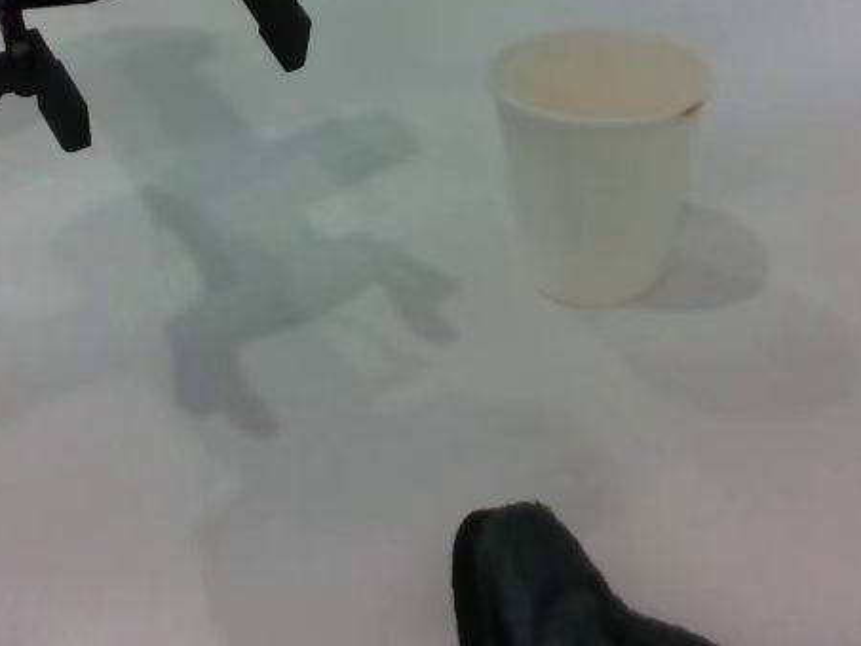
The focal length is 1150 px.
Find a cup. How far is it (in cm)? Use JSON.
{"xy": [624, 185], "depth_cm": 38.4}
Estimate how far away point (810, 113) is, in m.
0.526
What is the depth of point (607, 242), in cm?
40.1
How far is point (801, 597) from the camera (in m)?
0.314
